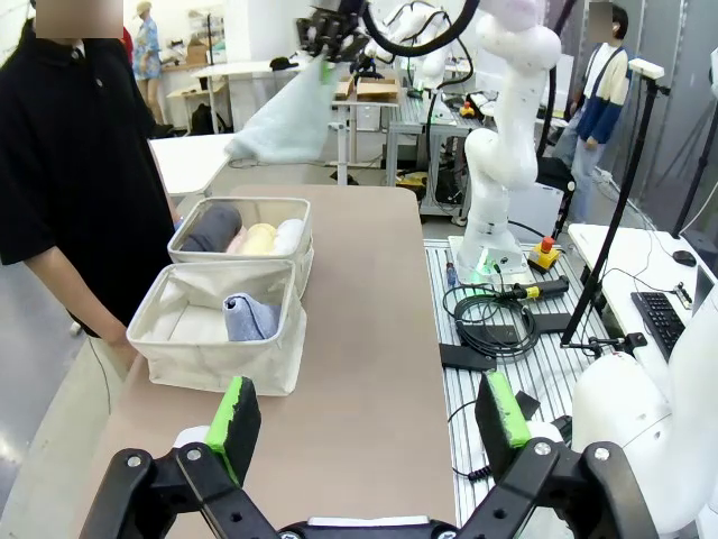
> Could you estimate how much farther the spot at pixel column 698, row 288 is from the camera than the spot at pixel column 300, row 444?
20.9 centimeters.
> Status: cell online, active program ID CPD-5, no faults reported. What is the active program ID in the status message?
The active program ID is CPD-5.
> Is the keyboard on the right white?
No, it's black.
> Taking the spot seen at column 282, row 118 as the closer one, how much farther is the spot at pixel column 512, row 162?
33.1 centimeters.
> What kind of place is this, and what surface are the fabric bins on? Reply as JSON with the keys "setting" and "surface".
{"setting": "robotics lab or workshop", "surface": "tan tabletop"}
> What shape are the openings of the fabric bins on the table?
The bins have rectangular openings with rounded corners.
